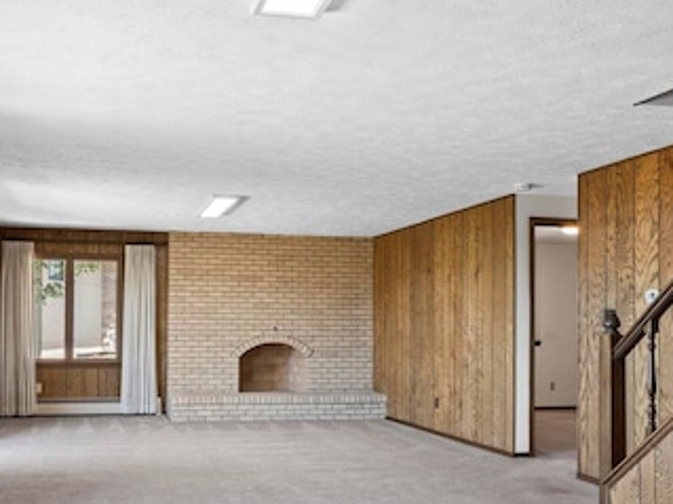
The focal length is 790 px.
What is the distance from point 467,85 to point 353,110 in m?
0.68

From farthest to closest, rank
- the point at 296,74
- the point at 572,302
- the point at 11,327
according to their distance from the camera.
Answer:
the point at 572,302 > the point at 11,327 > the point at 296,74

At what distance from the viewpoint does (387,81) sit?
3.90m

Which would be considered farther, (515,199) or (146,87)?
(515,199)

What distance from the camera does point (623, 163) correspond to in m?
6.14

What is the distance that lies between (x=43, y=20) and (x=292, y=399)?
751cm

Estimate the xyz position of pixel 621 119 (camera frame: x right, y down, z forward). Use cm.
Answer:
(162, -75, 479)

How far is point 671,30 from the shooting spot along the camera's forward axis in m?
3.35

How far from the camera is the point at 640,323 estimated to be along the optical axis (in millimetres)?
4323

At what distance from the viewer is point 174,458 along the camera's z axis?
6807mm

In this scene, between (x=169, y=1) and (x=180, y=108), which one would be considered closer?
(x=169, y=1)

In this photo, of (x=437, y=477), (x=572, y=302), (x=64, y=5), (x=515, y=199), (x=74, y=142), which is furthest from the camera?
(x=572, y=302)

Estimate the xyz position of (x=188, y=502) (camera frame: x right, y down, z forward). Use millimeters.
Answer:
(-994, 1691, 5123)

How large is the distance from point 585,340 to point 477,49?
357 cm

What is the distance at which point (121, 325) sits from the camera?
1017 centimetres

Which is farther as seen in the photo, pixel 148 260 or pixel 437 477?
pixel 148 260

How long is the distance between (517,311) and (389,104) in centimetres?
358

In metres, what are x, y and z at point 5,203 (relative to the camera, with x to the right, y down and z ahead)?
(-3.28, -0.48, 7.60)

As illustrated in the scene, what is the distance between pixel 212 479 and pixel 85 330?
197 inches

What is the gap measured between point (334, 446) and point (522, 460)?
181 centimetres

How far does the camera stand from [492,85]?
4018 mm

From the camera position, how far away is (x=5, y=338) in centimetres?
952

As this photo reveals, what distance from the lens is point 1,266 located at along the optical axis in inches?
382
